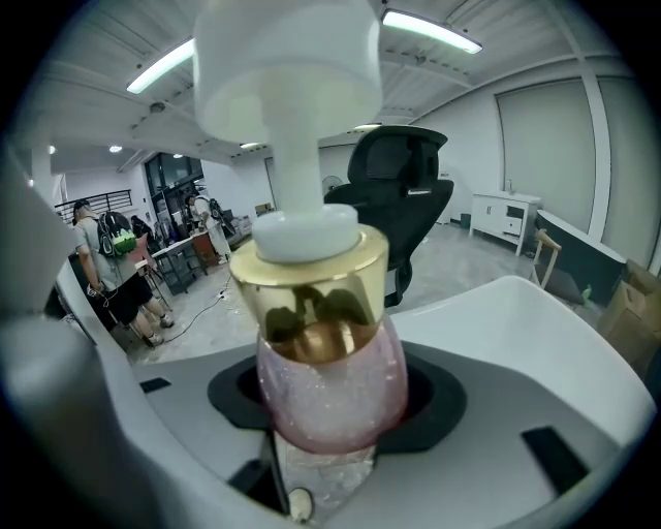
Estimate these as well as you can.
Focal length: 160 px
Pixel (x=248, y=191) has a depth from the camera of 4.49 m.
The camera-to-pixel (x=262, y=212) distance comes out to 4.81 m.
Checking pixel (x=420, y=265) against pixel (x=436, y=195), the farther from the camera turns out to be pixel (x=420, y=265).
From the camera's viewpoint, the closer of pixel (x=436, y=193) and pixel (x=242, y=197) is pixel (x=436, y=193).
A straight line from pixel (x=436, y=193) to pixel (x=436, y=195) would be 0.01 m long.
